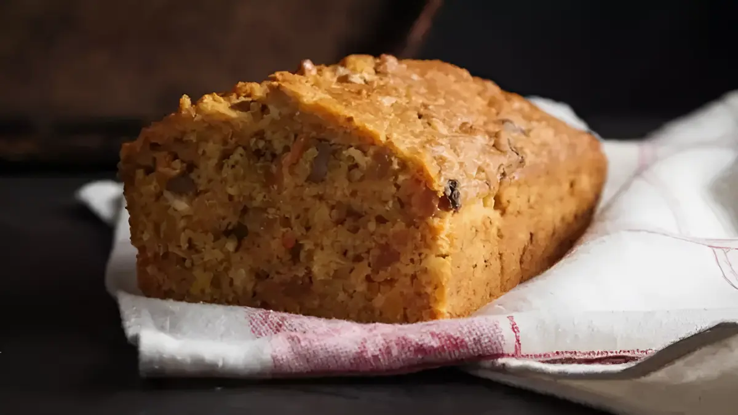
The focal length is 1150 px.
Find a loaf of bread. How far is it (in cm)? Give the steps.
Location: (355, 192)
Endpoints: (126, 203), (603, 181)
Apparent size = √((603 − 126)² + (203 − 181)²) = 478 px
Actual size ≈ 16.0 cm
Distance = focal length × actual size ÷ apparent size = 1150 × 16.0 ÷ 478 = 38.5 cm
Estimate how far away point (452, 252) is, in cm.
36.9
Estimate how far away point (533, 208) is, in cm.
42.9
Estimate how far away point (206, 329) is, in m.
0.367
